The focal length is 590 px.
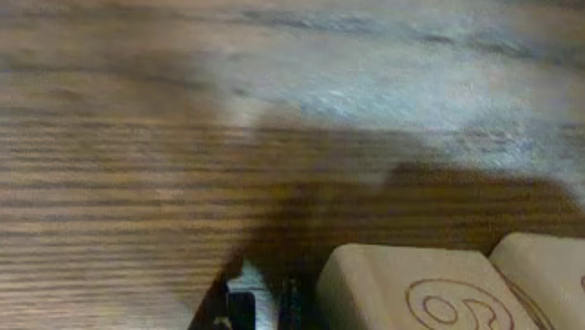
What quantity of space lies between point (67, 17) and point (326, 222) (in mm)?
50

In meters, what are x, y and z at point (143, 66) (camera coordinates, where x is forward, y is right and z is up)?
(0.070, -0.018, 0.012)

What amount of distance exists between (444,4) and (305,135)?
0.03m

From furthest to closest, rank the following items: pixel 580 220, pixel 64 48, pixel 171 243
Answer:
pixel 580 220
pixel 171 243
pixel 64 48

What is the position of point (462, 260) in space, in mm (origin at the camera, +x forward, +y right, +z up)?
(103, 28, -16)

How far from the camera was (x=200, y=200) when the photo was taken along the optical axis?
0.278ft

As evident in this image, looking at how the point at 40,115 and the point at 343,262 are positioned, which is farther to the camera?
the point at 343,262

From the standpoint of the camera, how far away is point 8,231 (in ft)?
0.26

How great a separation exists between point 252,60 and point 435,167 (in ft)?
0.12

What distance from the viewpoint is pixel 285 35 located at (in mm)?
73

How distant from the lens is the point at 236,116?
7.8 centimetres

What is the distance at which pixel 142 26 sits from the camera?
6.7 centimetres

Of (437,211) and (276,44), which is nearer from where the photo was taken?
(276,44)

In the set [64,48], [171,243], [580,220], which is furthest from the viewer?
[580,220]

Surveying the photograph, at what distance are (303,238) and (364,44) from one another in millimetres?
33

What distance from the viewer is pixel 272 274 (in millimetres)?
98

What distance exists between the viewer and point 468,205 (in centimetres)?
10.0

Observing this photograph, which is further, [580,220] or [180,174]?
[580,220]

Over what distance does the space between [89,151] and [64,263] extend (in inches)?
0.79

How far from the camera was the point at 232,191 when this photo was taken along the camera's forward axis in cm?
8.5

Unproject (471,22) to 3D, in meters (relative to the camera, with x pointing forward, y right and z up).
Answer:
(0.079, 0.024, 0.019)

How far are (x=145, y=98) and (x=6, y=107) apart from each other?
17 mm

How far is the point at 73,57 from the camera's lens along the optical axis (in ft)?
0.22
